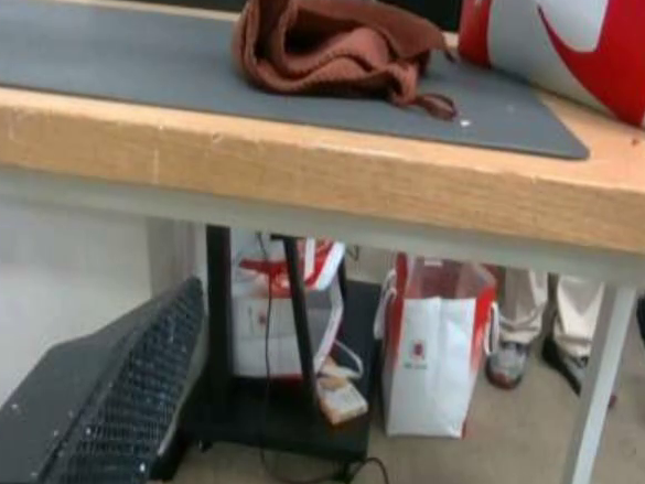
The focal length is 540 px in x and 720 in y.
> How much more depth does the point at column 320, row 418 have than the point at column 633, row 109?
91.9cm
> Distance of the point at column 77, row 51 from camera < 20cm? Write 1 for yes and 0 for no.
0
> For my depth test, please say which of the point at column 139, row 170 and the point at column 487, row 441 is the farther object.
the point at column 487, row 441
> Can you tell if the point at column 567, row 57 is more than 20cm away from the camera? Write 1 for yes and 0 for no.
1
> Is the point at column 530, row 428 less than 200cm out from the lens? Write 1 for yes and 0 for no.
1
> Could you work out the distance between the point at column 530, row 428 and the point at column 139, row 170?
137.9cm
